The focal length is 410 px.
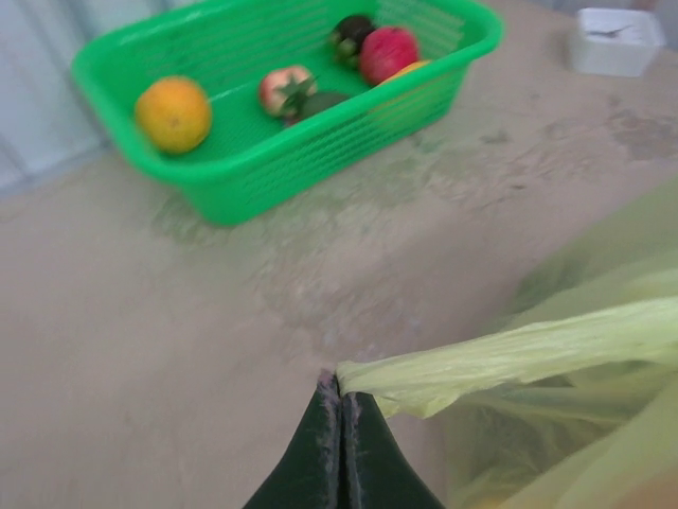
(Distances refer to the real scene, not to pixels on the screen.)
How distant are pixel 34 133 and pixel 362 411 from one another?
0.51 meters

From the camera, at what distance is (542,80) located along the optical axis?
0.51m

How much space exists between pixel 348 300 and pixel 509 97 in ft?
1.10

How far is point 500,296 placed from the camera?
12.65 inches

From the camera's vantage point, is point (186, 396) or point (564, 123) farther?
point (564, 123)

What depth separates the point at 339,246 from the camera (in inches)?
14.12

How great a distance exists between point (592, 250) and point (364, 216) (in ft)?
0.64

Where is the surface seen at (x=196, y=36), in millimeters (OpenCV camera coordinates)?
(-152, -237, 450)

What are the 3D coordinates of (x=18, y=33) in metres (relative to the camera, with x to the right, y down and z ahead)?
(-0.296, -0.204, 0.383)

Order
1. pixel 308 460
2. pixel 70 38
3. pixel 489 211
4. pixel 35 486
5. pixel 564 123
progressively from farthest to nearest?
pixel 564 123, pixel 70 38, pixel 489 211, pixel 35 486, pixel 308 460

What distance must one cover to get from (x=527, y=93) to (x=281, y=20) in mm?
308

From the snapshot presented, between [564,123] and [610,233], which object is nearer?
[610,233]

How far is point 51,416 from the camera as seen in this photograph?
0.28 metres

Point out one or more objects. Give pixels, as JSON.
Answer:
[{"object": "plastic bag", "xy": [509, 355]}]

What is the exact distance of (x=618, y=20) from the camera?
515mm

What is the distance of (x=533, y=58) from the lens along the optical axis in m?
0.54

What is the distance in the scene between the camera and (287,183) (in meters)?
0.37

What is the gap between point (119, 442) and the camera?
0.27m
